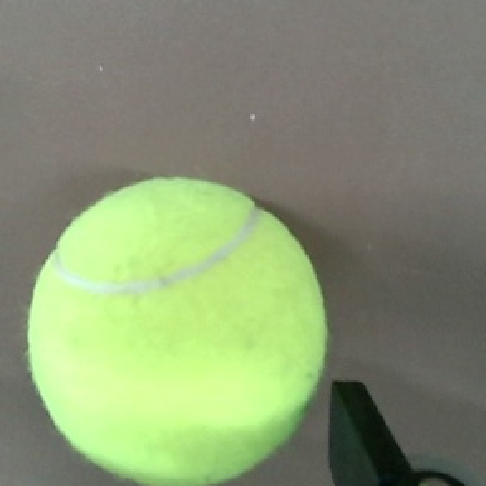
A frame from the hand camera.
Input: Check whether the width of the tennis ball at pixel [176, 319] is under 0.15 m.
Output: Yep.
